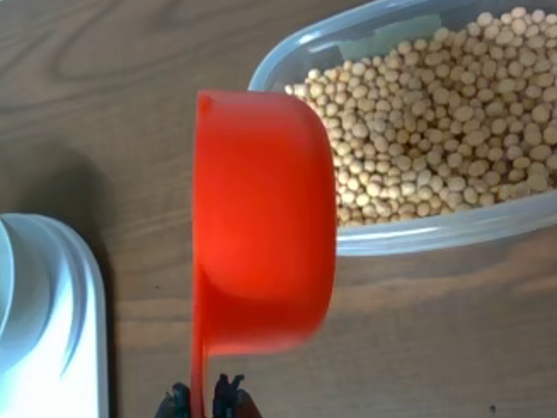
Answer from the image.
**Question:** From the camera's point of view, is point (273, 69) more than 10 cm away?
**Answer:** Yes.

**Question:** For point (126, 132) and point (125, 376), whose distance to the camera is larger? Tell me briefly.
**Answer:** Between point (126, 132) and point (125, 376), the more distant from the lens is point (126, 132).

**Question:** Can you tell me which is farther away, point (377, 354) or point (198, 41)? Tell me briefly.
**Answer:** Checking point (377, 354) against point (198, 41), the farther from the camera turns out to be point (198, 41).

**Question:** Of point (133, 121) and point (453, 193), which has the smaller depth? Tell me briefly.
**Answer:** Comparing point (133, 121) with point (453, 193), the nearer to the camera is point (453, 193).

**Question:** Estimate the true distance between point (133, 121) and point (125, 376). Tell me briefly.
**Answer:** The distance of point (133, 121) from point (125, 376) is about 18.3 cm.

